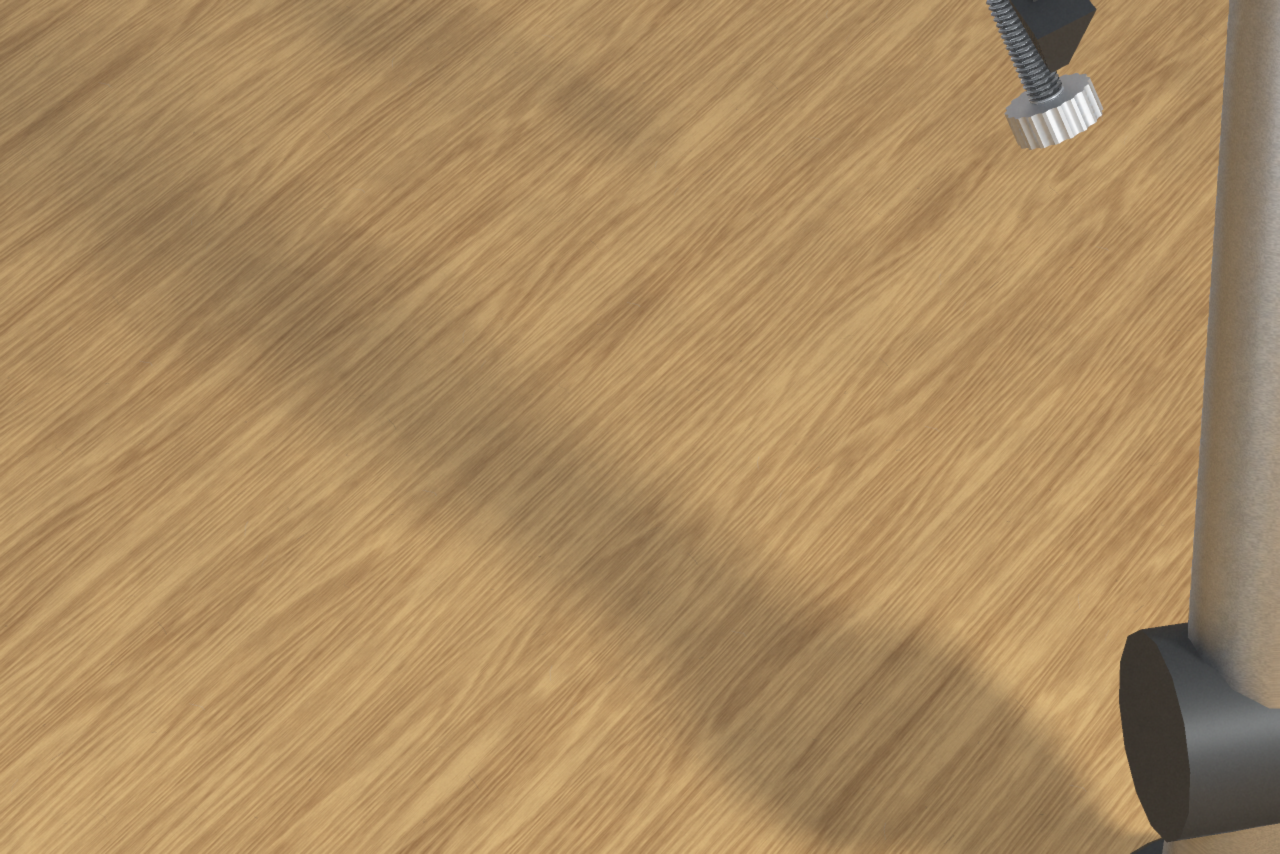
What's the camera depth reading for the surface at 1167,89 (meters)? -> It's about 2.3 meters away.
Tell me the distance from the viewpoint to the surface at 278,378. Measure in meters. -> Estimated at 2.0 meters.
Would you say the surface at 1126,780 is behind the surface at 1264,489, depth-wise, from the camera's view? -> yes
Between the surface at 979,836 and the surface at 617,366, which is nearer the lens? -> Closer: the surface at 979,836
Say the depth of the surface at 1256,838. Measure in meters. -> Its depth is about 1.6 meters.
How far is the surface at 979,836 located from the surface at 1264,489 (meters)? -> 0.3 meters
